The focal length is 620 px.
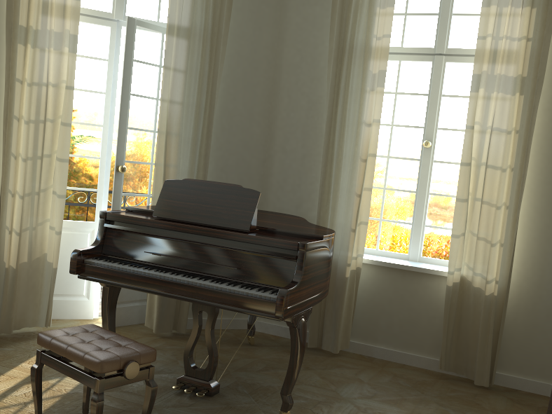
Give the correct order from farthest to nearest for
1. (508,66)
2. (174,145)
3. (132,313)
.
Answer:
(132,313) > (174,145) > (508,66)

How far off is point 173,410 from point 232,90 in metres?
2.96

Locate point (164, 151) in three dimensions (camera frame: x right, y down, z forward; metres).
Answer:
(-0.93, -0.46, 5.24)

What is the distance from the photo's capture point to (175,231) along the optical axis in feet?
13.2

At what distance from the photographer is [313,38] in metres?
5.63

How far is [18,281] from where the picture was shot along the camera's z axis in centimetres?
501

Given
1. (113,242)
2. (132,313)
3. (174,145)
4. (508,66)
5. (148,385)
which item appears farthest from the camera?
(132,313)

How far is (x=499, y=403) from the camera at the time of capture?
181 inches

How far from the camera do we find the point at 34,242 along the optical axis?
5.05 metres

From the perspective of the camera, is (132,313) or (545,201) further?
(132,313)

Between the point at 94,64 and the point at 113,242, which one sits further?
the point at 94,64

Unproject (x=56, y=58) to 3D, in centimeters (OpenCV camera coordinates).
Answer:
(-173, -117, 494)

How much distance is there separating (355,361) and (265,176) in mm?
1878

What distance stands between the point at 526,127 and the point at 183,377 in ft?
10.4

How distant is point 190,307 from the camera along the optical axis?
225 inches

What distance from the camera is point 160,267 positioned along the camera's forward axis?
399 centimetres

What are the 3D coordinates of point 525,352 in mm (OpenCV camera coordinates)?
(2009, 1166, 4956)

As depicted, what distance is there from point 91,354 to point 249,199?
4.47ft

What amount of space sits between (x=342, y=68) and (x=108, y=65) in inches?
81.2

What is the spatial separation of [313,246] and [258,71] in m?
2.55

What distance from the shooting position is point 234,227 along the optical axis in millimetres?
3858

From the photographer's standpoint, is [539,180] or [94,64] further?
[94,64]

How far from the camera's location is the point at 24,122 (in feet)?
16.0
